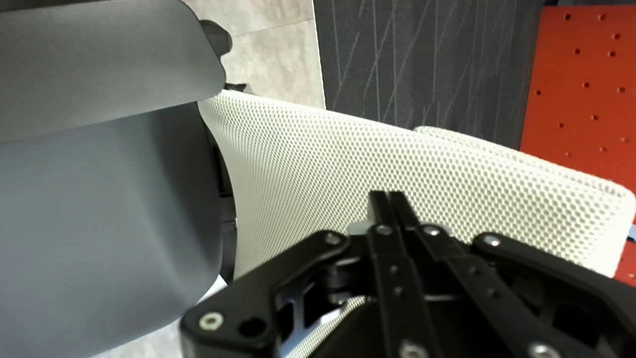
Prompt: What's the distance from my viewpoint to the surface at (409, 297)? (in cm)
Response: 8.7 cm

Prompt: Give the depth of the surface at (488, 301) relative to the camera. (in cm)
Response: 8.6 cm

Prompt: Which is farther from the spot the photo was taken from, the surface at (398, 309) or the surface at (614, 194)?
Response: the surface at (614, 194)

